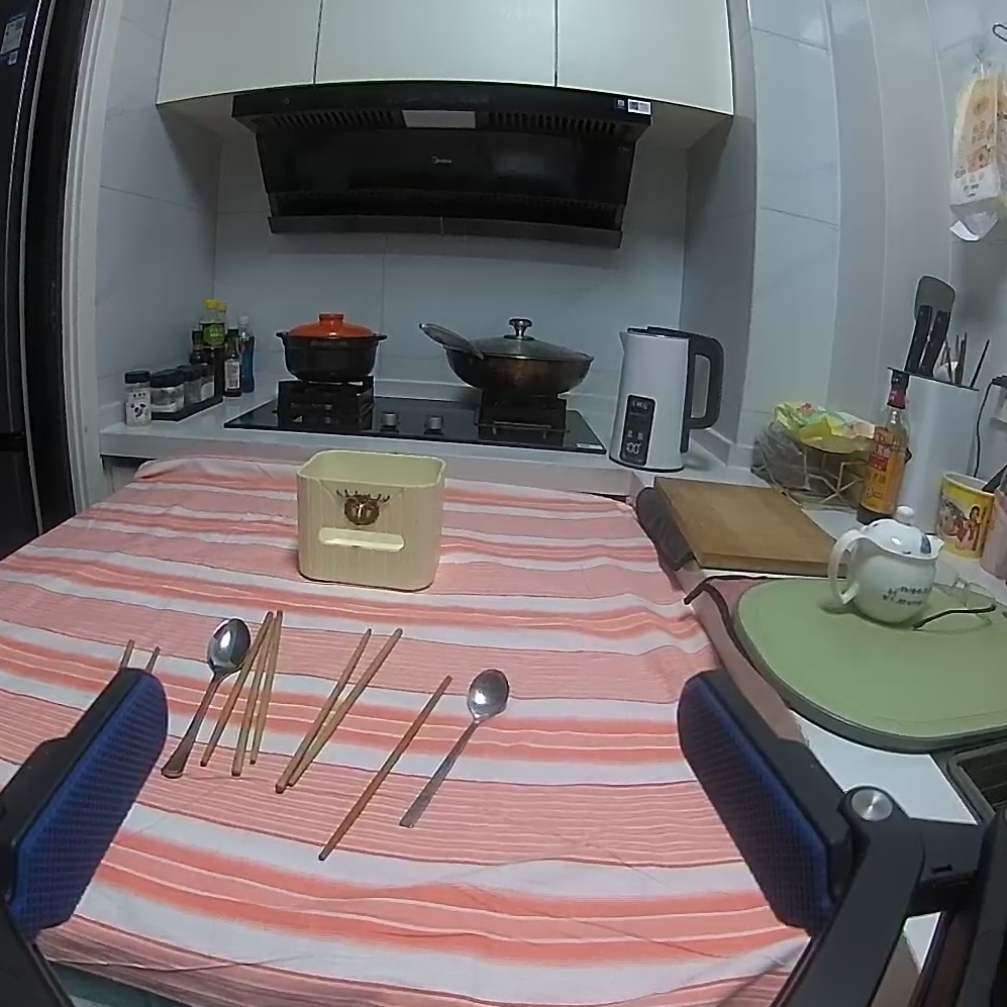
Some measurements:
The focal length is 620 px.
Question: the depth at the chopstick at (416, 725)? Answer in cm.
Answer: The chopstick at (416, 725) sits about 47.7 centimeters away.

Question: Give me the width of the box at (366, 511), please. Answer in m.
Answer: Looks like 0.162 meters.

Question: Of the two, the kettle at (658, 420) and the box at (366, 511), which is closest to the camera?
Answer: The nearer one is the box.

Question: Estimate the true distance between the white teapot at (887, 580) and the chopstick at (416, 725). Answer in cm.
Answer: About 45.6 centimeters.

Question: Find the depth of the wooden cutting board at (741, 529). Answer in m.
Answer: Looks like 0.712 meters.

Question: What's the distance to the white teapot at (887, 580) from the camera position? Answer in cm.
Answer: Roughly 45.9 centimeters from the viewpoint.

